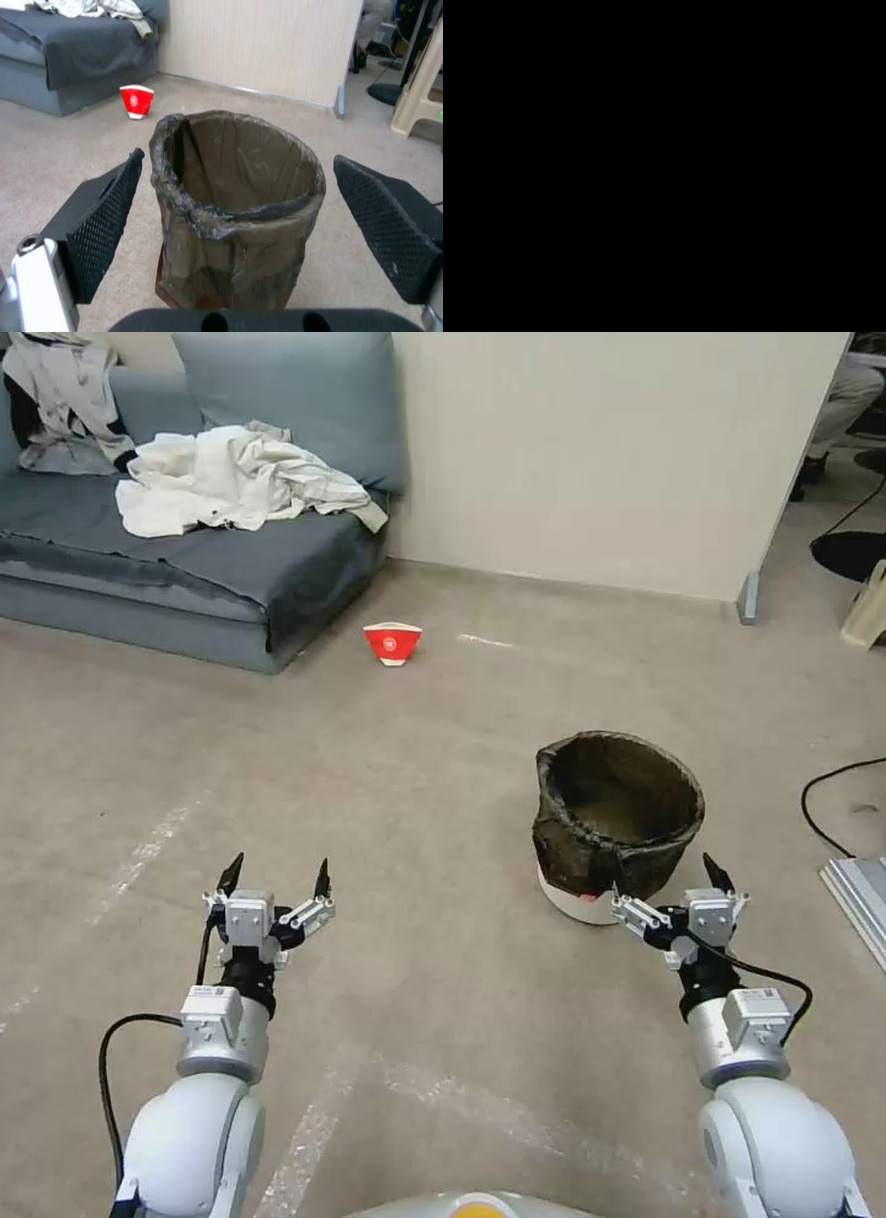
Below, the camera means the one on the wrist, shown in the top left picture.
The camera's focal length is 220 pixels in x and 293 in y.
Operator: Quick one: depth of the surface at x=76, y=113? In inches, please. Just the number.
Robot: 39.6
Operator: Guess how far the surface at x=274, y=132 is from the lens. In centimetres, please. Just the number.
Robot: 40.8
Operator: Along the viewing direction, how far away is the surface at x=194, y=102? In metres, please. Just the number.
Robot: 1.232
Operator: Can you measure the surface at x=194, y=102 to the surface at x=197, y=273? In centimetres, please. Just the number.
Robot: 104.2
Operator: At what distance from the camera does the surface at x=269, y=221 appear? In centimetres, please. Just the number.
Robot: 22.4
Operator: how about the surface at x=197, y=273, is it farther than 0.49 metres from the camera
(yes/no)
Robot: No
